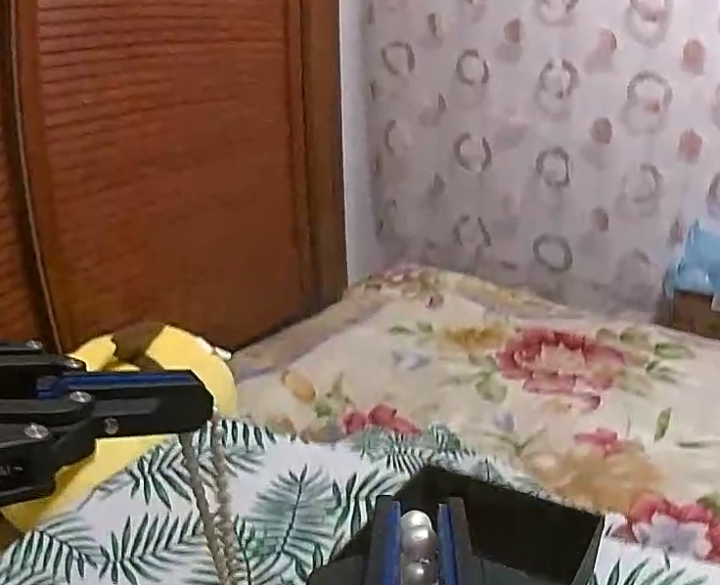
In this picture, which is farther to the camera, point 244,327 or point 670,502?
point 244,327

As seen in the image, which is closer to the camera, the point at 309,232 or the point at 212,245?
the point at 212,245

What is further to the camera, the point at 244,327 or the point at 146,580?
the point at 244,327

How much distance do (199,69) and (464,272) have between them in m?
1.490

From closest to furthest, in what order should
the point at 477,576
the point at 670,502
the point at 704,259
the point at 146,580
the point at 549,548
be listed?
1. the point at 477,576
2. the point at 549,548
3. the point at 146,580
4. the point at 670,502
5. the point at 704,259

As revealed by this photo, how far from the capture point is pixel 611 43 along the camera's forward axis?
1.822m

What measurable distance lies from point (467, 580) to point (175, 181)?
3.792 ft

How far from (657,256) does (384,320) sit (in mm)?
1158

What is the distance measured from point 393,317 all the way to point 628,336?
55.0cm

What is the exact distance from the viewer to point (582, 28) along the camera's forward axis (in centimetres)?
185.6

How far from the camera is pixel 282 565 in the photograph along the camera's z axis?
1.253ft

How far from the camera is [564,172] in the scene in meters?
2.045

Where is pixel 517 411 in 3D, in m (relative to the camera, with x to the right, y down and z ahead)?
(0.284, 0.213, 1.052)

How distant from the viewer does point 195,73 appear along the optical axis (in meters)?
1.132

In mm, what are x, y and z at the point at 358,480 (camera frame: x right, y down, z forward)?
(-2, 149, 464)

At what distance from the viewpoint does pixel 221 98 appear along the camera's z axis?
1.210 meters

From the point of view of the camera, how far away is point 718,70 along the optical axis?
1655mm

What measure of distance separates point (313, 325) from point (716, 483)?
905mm

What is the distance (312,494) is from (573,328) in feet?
3.460

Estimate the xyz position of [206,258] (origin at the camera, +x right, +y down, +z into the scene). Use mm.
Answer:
(-324, -76, 1251)

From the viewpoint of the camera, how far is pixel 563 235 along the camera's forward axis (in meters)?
2.114

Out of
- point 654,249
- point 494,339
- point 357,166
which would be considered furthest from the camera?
point 357,166

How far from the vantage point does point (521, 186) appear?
7.053 feet
